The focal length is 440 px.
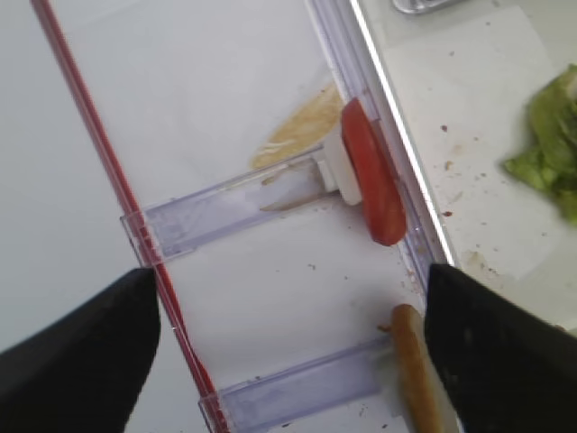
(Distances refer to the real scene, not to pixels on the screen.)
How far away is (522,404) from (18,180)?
31.9cm

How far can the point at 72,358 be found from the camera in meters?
0.077

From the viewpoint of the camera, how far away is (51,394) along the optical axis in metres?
0.070

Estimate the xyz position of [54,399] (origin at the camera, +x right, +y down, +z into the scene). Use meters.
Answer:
(-0.037, 0.032, 0.071)

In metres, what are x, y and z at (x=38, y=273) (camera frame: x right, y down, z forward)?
(-0.173, 0.054, 0.307)

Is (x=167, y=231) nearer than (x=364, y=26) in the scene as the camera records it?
No

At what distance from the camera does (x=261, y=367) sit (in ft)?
1.004

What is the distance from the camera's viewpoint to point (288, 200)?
0.292 metres

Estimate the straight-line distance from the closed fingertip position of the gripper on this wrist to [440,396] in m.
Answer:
0.149

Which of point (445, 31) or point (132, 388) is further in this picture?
point (445, 31)

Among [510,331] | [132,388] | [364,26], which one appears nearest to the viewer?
[510,331]

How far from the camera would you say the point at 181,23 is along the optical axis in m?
0.282

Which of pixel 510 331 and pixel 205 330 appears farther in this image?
pixel 205 330

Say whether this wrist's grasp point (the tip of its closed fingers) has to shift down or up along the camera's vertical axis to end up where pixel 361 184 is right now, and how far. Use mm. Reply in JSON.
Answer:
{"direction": "up", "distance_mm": 34}

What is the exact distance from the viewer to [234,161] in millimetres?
291

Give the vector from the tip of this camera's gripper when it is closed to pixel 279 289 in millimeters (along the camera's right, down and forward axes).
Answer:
(-8, 35, 178)

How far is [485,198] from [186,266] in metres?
0.201

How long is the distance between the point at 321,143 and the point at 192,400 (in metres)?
0.200

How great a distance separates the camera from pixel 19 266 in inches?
12.08

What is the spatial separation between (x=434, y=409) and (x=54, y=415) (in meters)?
0.189

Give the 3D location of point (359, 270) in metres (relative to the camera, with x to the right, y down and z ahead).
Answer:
(0.046, 0.050, 0.294)

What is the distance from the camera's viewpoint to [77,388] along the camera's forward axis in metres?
0.079

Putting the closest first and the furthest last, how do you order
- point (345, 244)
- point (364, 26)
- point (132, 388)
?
point (132, 388)
point (364, 26)
point (345, 244)

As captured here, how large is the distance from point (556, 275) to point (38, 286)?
1.135ft

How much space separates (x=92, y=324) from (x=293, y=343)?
23.3 cm

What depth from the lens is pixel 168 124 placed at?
0.952 feet

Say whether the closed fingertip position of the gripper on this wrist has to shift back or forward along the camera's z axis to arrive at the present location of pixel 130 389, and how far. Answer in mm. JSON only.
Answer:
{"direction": "back", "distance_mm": 19}
